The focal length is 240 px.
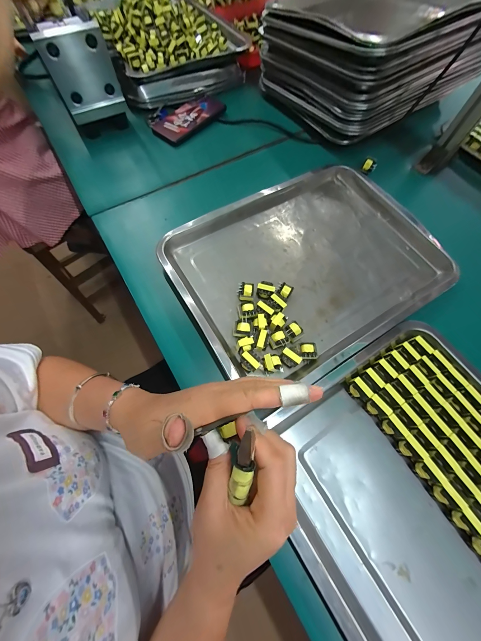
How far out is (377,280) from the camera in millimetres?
368

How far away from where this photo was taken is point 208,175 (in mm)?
448

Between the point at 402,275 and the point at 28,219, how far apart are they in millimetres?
860

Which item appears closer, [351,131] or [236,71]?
[351,131]

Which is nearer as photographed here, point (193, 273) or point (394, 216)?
point (193, 273)

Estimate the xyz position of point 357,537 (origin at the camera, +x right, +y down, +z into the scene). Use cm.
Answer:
(11.5, 21.5, 24.4)

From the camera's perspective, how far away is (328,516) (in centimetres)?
24.8

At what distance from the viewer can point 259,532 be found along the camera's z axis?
163 mm

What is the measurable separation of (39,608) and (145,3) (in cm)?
92.8

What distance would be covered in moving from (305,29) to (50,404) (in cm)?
64.9

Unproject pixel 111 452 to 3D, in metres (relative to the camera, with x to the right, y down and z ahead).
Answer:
(-0.173, 0.175, 0.321)

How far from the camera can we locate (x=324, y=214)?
0.41m

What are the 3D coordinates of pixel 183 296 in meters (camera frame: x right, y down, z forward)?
(-0.073, -0.031, 0.302)

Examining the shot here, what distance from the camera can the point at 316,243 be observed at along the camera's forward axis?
0.40m

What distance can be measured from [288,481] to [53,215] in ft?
2.69

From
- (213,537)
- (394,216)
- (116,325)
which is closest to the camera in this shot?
(213,537)

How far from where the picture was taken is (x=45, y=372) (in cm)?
29.3

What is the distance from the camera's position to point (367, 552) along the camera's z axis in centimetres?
23.8

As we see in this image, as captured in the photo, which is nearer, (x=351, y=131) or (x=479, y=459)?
(x=479, y=459)

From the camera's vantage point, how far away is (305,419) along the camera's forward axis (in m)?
0.28

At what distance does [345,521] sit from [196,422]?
201 mm

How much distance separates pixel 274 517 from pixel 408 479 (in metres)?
0.20

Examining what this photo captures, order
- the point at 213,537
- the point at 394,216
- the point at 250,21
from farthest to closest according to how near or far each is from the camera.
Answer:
the point at 250,21 → the point at 394,216 → the point at 213,537
